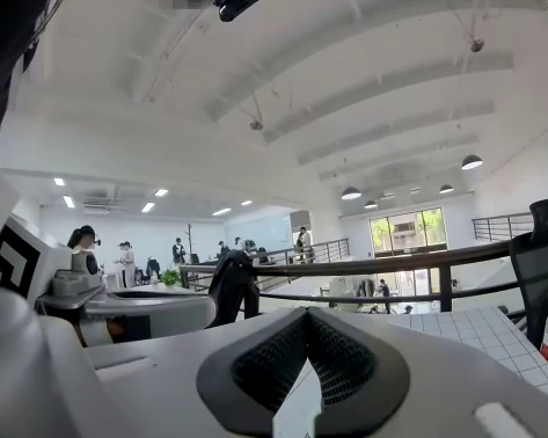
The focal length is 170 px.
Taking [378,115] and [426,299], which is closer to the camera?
[426,299]

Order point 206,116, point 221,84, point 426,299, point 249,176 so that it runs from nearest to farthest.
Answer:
point 426,299, point 221,84, point 206,116, point 249,176

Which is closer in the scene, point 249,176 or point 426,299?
point 426,299

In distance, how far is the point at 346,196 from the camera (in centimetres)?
369.2

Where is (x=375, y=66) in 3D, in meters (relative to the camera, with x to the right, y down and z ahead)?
(1.402, -2.308, 1.823)

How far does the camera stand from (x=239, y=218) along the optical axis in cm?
599.4

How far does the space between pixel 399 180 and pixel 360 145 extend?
240.9 cm

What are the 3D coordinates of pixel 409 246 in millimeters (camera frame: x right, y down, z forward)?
(4433, 927, 4678)

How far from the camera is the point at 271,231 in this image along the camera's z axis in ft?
17.68

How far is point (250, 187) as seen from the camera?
11.371 ft

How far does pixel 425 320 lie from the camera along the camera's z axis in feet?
1.65

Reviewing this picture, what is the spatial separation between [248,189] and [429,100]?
3901 millimetres

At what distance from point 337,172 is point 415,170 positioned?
2.48m

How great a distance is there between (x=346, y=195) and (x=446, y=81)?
3.00 metres

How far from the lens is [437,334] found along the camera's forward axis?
393 millimetres

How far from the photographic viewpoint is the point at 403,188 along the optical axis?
4.64 meters

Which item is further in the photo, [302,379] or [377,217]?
[377,217]

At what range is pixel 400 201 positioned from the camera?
4.77 m

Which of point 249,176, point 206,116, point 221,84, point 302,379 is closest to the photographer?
point 302,379

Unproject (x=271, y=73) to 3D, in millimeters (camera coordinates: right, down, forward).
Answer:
(-108, -1949, 1985)

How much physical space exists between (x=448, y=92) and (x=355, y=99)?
72.55 inches

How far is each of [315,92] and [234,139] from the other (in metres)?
1.65

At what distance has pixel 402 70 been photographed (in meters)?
1.76
